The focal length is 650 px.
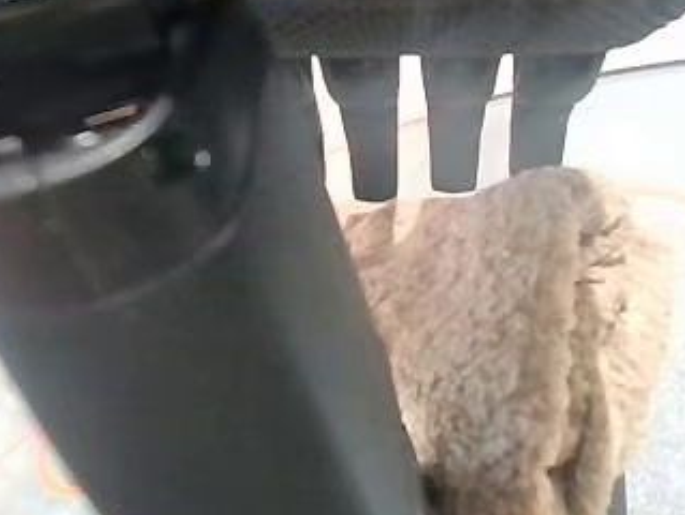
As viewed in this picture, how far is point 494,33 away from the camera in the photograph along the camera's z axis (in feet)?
0.228

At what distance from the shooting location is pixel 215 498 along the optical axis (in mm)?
71

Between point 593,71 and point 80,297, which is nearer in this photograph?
point 80,297

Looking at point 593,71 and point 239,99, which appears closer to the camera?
point 239,99

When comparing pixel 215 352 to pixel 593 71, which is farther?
pixel 593 71

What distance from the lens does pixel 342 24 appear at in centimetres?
6.7

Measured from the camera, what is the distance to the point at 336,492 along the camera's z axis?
7.2 centimetres

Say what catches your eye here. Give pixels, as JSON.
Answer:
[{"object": "cloth", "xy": [516, 340]}]

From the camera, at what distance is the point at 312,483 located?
0.071 m

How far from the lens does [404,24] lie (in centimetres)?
6.7

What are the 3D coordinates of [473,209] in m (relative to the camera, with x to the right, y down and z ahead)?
(0.026, -0.010, 0.126)

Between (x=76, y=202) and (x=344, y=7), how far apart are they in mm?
31

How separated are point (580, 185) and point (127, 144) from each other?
9.4cm

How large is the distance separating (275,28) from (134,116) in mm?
20

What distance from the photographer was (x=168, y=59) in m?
0.055

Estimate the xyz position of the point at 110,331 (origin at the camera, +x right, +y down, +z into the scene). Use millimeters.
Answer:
(-20, 6, 59)

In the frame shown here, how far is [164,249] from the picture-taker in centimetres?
5.5
